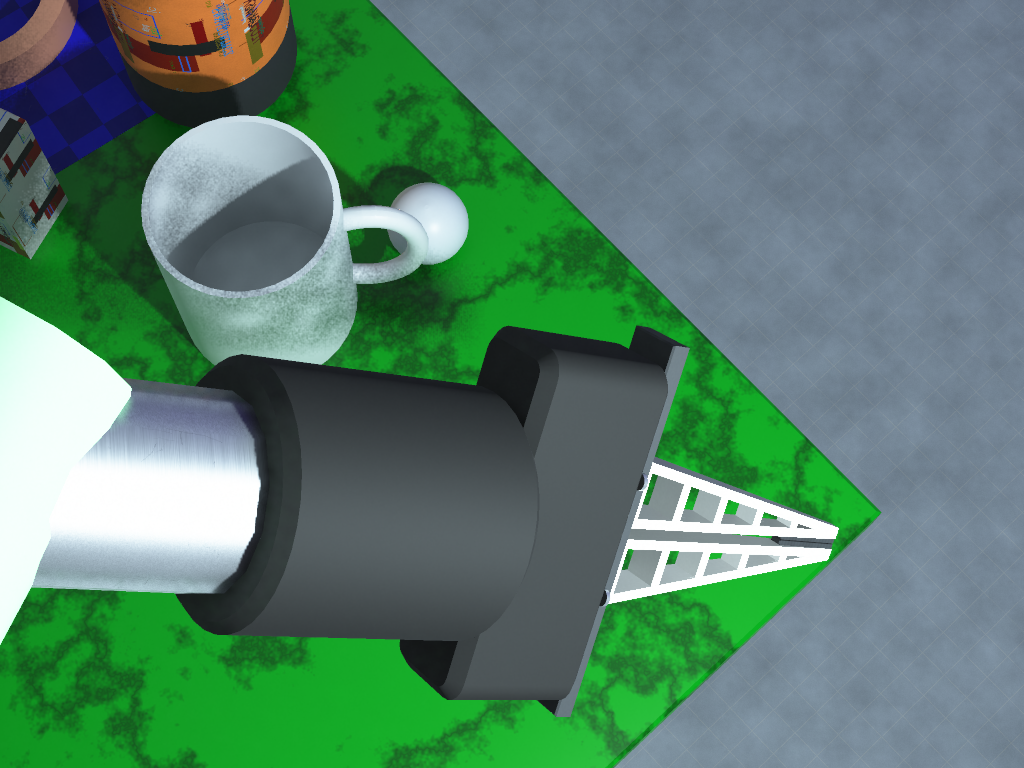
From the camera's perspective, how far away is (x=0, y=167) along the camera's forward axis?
81.0 cm

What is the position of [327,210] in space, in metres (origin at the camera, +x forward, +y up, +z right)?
(0.841, 0.081, -0.086)

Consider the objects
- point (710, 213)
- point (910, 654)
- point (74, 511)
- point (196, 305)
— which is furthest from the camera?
point (710, 213)

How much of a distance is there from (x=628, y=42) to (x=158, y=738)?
124.2 centimetres

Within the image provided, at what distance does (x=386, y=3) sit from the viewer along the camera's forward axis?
1917 mm

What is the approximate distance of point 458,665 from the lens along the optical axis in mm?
466

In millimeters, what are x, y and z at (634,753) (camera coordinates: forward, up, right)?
(1676, -344, 114)

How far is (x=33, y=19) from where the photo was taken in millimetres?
902

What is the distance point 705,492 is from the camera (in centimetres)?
51.7

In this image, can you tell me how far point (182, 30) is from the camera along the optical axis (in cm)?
81.6

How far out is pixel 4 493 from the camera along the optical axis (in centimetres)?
36.1

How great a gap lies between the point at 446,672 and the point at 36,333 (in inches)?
6.13

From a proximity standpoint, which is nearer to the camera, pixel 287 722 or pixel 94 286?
pixel 287 722

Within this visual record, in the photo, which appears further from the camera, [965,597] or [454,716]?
[965,597]

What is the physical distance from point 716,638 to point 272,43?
355 millimetres

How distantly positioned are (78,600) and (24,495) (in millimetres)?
488

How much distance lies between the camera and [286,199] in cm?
86.4

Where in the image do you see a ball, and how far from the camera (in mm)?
(435, 219), 857 mm
